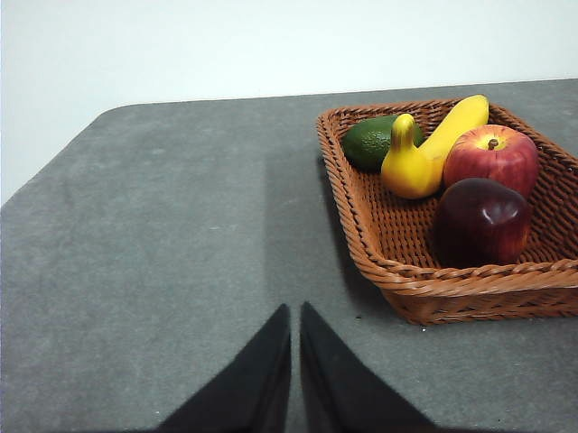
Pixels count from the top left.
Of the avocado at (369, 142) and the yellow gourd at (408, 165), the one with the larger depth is the avocado.
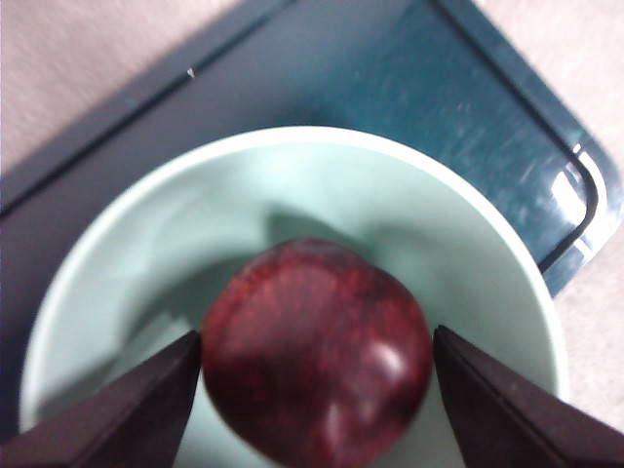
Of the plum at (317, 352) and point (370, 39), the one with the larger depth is point (370, 39).
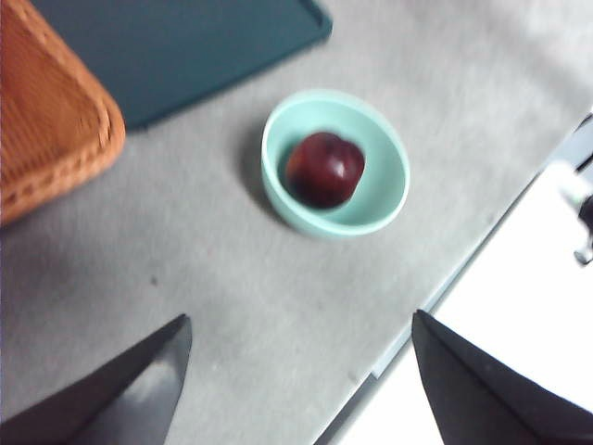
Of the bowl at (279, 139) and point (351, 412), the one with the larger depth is the bowl at (279, 139).
